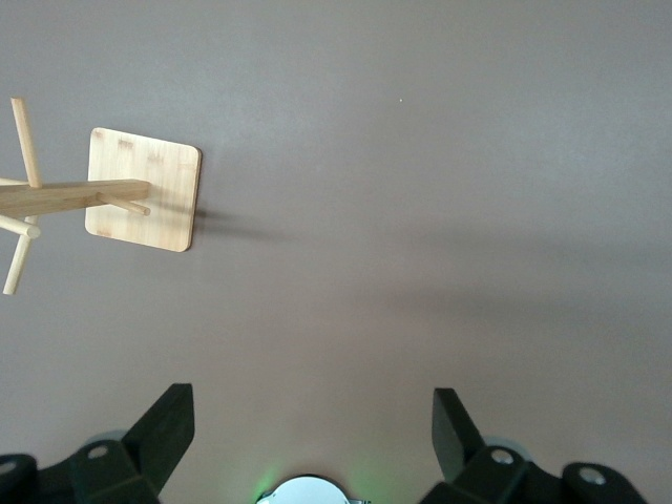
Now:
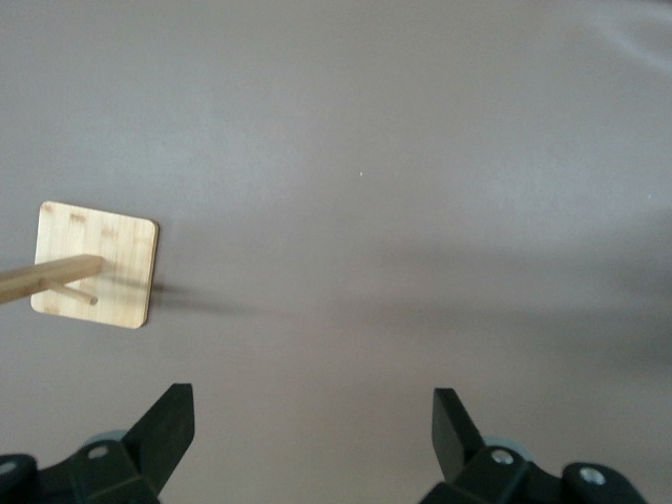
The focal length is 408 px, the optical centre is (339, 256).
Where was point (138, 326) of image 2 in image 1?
[182, 249]
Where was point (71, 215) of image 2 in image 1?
[120, 141]
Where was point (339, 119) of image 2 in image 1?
[381, 43]
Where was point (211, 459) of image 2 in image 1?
[250, 378]
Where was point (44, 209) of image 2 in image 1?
[95, 135]
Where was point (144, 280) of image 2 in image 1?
[188, 206]
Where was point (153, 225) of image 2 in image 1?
[197, 151]
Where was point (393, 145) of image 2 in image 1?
[435, 71]
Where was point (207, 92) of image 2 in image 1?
[248, 16]
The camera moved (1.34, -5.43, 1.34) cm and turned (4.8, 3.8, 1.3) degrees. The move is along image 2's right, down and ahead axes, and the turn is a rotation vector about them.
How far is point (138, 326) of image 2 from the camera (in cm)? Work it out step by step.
Match in image 1: (182, 249)
Lens distortion: small
Without the rotation = (182, 249) rotated by (-4.8, -3.8, -1.3) degrees = (150, 288)
Disparity in y = 288 - 326 = -38 px
Pixels from centre = 288 - 256 = 32 px
Depth = (focal length * move down - pixels from centre * move ahead) / disparity = (408 * (-5.43) - 32 * 1.34) / (-38) = (-2215.44 - 42.88) / (-38) = -2258.32 / (-38) = 59.4 cm
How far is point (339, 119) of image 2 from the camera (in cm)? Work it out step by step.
Match in image 1: (381, 43)
Lens distortion: small
Without the rotation = (381, 43) rotated by (-4.8, -3.8, -1.3) degrees = (348, 85)
Disparity in y = 85 - 119 = -34 px
Pixels from centre = 85 - 256 = -171 px
Depth = (focal length * move down - pixels from centre * move ahead) / disparity = (408 * (-5.43) - (-171) * 1.34) / (-34) = (-2215.44 - (-229.14)) / (-34) = -1986.3 / (-34) = 58.4 cm
